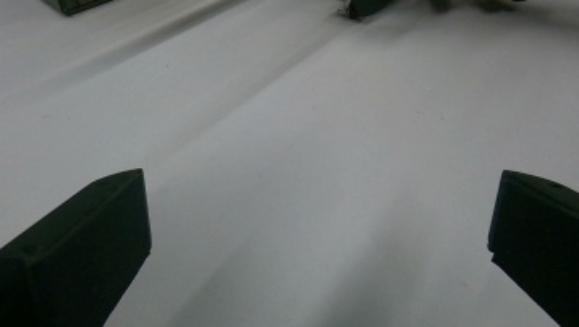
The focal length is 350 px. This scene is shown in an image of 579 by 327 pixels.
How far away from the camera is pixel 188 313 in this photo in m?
0.113

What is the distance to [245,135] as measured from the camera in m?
0.163

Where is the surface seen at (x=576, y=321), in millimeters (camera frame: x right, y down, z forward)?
(53, 29, 65)

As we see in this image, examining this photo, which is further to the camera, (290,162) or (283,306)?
(290,162)

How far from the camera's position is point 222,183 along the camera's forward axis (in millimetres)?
145

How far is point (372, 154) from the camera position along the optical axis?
0.539 feet

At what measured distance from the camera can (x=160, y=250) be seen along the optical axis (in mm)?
125

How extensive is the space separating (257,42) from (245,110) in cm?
6.0

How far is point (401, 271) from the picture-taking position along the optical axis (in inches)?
5.14

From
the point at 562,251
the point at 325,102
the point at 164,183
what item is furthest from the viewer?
the point at 325,102

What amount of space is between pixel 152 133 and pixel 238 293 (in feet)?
0.269

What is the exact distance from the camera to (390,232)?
0.140m

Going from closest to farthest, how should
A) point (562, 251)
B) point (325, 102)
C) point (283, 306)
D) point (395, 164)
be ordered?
1. point (562, 251)
2. point (283, 306)
3. point (395, 164)
4. point (325, 102)

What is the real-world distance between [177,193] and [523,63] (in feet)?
0.763

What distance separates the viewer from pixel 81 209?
0.223 ft

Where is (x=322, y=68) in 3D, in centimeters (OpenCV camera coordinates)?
(1.9, -5.5, 20.1)

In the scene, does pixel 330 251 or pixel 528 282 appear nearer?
pixel 528 282

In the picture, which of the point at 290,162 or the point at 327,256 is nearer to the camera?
the point at 327,256

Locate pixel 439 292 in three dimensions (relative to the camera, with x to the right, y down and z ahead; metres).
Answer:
(0.054, 0.046, 0.127)

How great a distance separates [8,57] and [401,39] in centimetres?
22.7

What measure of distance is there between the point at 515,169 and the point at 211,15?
195 millimetres

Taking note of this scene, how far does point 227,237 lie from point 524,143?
15.9cm

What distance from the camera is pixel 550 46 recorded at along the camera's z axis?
25.0 cm
